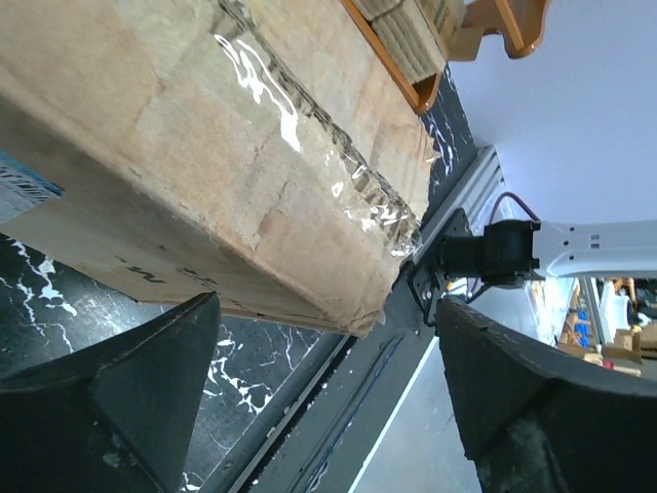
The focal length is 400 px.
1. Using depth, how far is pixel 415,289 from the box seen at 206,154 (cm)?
~48.0cm
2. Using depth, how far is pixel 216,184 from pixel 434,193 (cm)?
~55.9cm
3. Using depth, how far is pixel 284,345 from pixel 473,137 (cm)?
~61.6cm
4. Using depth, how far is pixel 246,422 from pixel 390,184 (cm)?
~29.3cm
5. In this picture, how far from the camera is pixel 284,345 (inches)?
~15.6in
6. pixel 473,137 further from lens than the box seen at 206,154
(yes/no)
Yes
